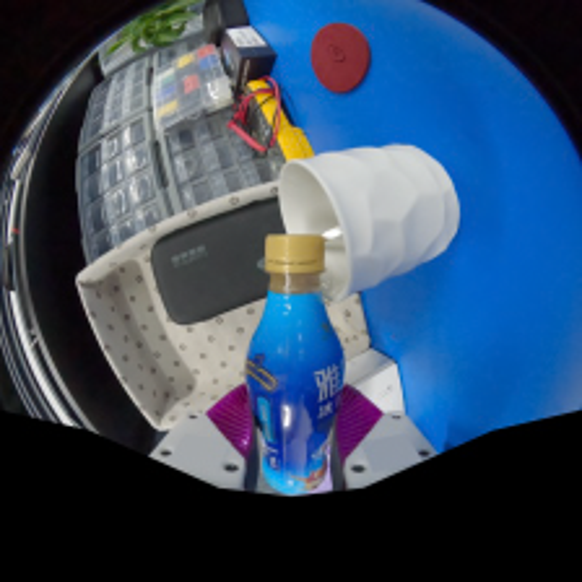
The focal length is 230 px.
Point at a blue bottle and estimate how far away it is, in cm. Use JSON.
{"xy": [294, 365], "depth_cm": 8.8}
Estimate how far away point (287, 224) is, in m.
0.149
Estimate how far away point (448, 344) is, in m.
0.163
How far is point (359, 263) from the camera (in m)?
0.094
